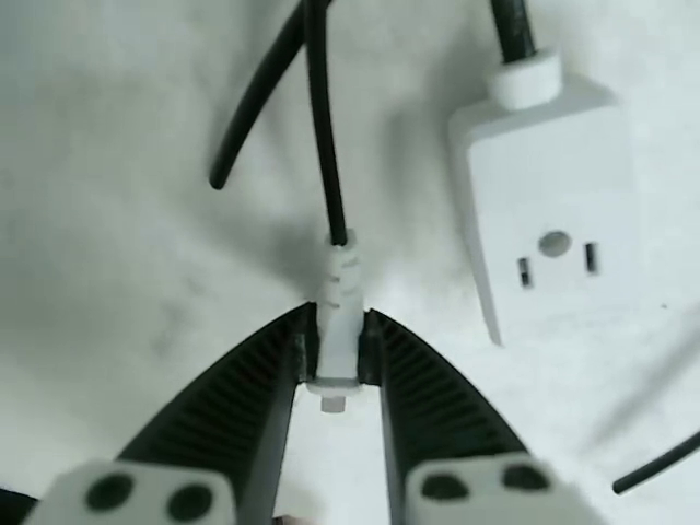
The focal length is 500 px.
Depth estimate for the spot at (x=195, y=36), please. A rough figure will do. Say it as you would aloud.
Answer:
Ninety-six millimetres
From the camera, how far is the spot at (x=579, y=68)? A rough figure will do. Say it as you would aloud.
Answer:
Ninety-six millimetres
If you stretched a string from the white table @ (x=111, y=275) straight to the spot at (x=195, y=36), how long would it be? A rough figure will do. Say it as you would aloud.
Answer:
Sixty-nine millimetres
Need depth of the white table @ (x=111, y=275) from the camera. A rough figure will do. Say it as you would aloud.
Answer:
One hundred thirty-three millimetres
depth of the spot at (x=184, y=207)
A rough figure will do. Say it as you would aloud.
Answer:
One hundred nineteen millimetres
